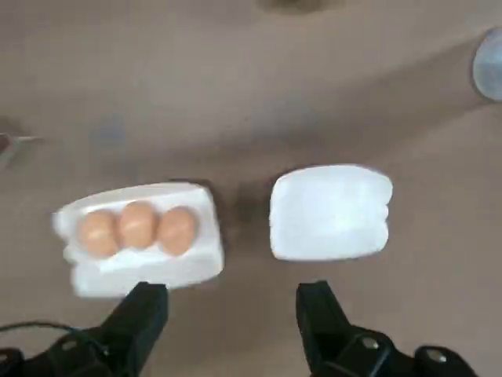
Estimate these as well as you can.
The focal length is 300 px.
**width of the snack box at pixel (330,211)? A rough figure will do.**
Around 15 cm.

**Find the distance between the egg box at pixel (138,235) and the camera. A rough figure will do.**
Around 34 cm.

